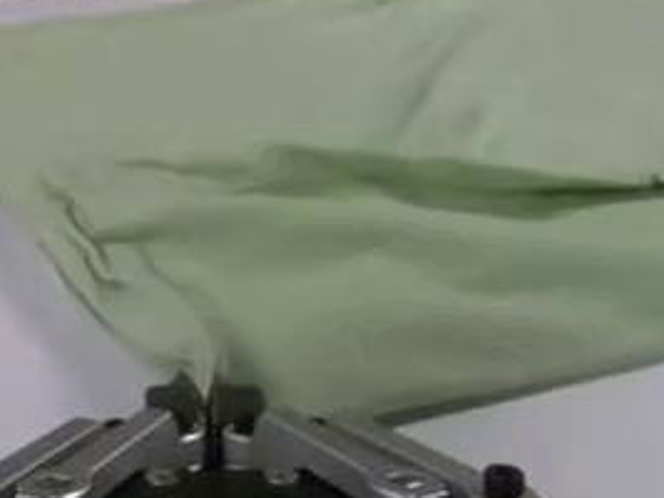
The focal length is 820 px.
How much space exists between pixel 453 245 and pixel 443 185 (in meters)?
0.043

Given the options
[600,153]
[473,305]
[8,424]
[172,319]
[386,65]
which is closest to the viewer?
[8,424]

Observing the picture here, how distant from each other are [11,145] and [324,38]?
20.3 centimetres

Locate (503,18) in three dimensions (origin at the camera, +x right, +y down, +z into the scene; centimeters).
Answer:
(10.0, -13.9, 51.7)

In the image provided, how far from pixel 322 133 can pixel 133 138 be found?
8.5 cm

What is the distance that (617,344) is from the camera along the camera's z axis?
291 millimetres

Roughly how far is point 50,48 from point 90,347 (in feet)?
0.721

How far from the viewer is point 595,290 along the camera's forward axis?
0.309m

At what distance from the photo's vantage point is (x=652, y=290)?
0.313 metres

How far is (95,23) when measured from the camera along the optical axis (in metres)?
0.438

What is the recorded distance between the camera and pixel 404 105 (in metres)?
0.409

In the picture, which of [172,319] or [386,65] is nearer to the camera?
[172,319]

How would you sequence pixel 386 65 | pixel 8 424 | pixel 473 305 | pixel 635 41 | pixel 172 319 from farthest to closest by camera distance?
1. pixel 635 41
2. pixel 386 65
3. pixel 473 305
4. pixel 172 319
5. pixel 8 424

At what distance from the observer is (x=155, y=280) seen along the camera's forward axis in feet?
0.874

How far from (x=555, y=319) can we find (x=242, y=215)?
0.358 feet

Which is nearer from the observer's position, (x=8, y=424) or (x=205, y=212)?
(x=8, y=424)

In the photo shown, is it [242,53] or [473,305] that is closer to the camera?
[473,305]

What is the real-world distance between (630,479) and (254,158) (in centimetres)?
16.9

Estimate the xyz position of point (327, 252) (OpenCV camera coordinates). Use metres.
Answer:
(-0.003, 0.001, 0.297)

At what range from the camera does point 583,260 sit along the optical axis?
1.034 feet

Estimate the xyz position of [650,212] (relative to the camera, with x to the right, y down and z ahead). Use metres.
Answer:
(0.122, -0.015, 0.356)

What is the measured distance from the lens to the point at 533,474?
24.6 cm

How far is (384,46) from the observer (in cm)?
46.9
